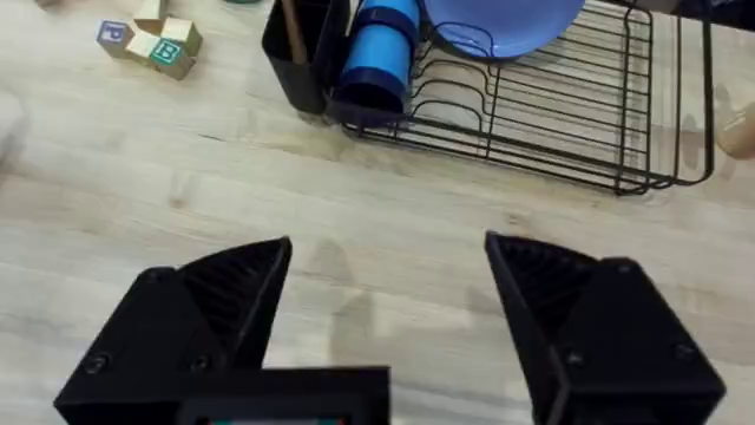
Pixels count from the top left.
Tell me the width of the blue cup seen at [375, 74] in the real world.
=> 6.5cm
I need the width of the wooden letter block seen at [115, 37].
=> 3.5cm
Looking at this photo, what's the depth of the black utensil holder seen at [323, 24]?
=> 44.6cm
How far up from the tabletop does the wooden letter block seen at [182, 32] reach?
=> 3.1cm
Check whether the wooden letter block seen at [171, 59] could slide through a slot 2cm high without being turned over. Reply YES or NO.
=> NO
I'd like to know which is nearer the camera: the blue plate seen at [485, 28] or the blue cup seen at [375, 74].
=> the blue cup
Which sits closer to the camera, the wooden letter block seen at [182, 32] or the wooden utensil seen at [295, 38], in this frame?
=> the wooden utensil
